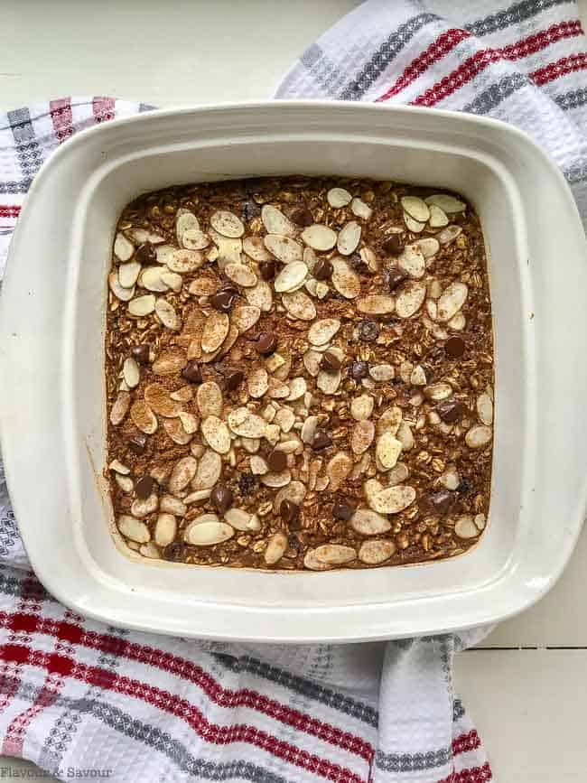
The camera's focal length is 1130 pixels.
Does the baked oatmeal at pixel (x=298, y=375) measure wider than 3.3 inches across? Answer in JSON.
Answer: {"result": true}
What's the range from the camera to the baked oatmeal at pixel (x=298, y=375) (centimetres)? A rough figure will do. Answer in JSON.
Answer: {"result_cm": 54}
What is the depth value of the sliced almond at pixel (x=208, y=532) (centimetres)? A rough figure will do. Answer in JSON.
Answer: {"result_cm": 55}
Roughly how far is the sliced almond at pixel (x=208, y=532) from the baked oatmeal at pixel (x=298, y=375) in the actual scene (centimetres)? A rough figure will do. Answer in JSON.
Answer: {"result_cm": 9}
